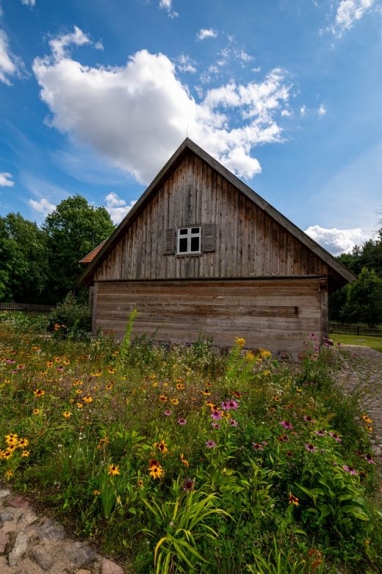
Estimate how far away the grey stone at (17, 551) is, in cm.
197.7
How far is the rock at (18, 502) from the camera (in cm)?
240.4
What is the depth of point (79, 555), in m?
1.963
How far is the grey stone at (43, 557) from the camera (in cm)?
191.7
